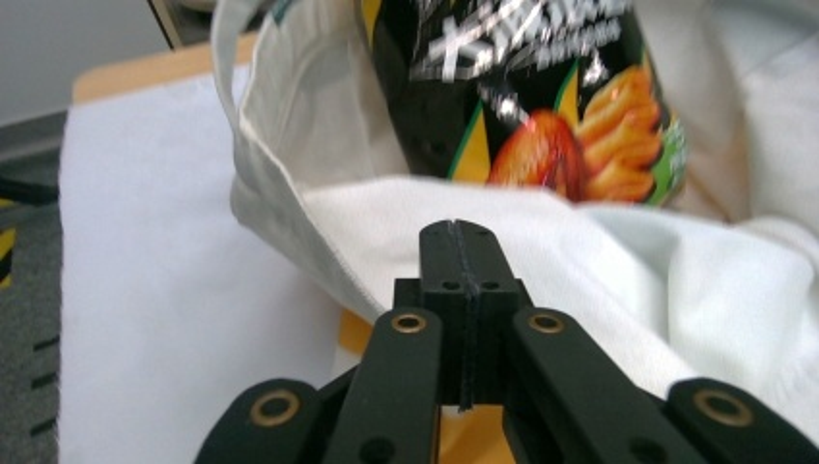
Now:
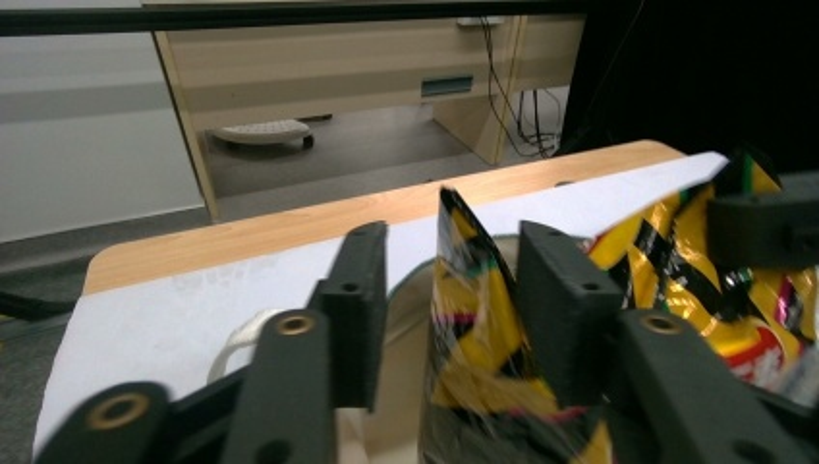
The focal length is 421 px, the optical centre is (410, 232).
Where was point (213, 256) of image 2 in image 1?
[203, 71]
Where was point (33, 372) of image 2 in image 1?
[54, 250]
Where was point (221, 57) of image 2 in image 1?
out of view
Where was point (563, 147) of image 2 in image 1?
out of view
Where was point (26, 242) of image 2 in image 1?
[7, 129]
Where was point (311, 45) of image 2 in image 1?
out of view
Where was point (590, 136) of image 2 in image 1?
out of view
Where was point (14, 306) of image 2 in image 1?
[16, 191]
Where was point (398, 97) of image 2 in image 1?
out of view
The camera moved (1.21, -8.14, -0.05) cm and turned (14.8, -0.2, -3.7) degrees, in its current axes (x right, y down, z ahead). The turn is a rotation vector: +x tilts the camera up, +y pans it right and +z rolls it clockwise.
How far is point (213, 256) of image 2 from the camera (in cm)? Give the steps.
Same point in image 1: (203, 71)
Lens distortion: small
Corrected for the turn = (203, 71) rotated by (-14.8, 0.2, 3.7) degrees = (225, 175)
Disparity in y = 175 - 256 = -81 px
Pixels from centre = 175 - 232 = -57 px
Depth = (focal length × move down - pixels from centre × move ahead) / disparity = (421 × (-8.14) - (-57) × (-0.05)) / (-81) = (-3426.94 - 2.85) / (-81) = -3429.79 / (-81) = 42.3 cm
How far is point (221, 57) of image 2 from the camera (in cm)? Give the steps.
Same point in image 1: out of view, so can't triangulate
Depth by eye ≈ 120.5 cm
